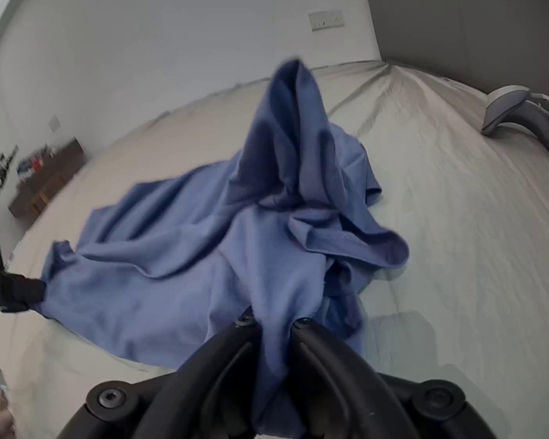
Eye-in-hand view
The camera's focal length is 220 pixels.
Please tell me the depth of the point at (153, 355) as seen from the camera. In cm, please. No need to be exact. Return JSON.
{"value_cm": 15}

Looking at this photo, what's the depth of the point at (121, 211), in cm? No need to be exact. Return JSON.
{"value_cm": 33}

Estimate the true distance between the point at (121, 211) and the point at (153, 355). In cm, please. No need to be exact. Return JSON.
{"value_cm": 27}

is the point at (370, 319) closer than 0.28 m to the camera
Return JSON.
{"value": true}

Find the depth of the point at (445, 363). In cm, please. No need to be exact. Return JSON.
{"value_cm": 9}

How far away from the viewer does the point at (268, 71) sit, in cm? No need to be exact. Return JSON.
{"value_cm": 103}

